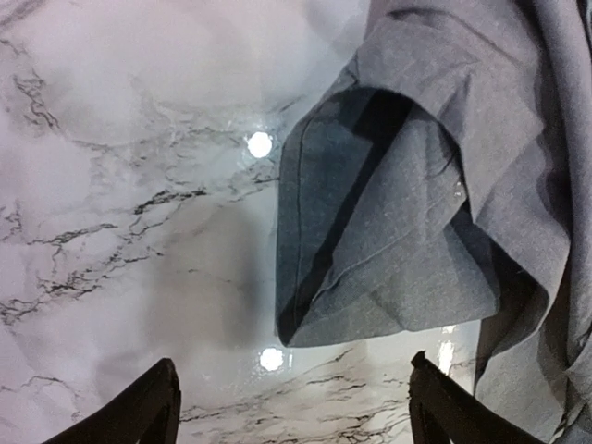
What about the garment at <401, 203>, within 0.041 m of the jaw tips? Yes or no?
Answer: No
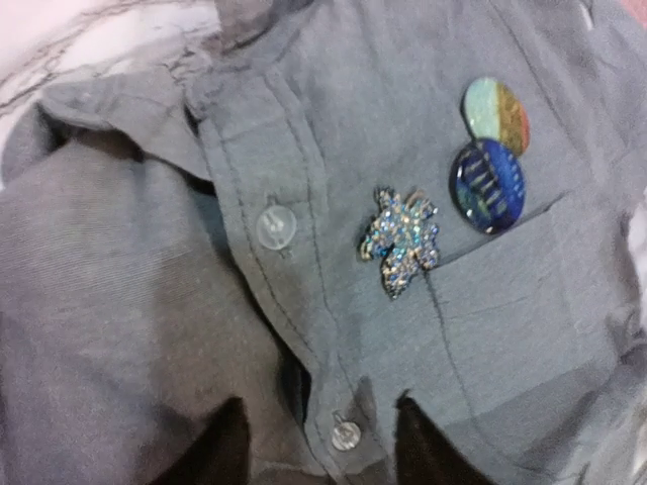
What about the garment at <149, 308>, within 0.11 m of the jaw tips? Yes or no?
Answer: Yes
